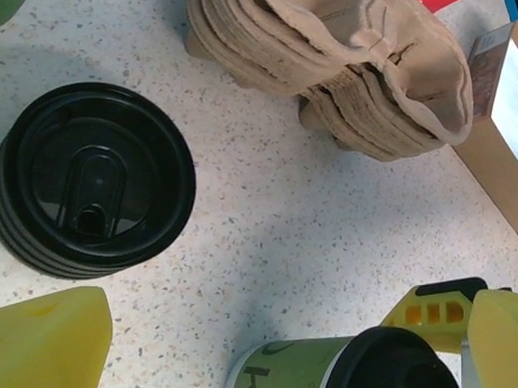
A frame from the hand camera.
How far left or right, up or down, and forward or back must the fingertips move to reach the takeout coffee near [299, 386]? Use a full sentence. Using the gripper's own axes, the move from the fingertips to the takeout coffee near [299, 386] is 6 mm to the right, 136 mm down and 78 mm forward.
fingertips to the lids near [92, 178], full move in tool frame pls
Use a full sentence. The hand-frame displacement from the fingertips to the lids near [92, 178] is 96 mm to the left, 44 mm down and 121 mm forward.
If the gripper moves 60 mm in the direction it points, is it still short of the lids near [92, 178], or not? yes
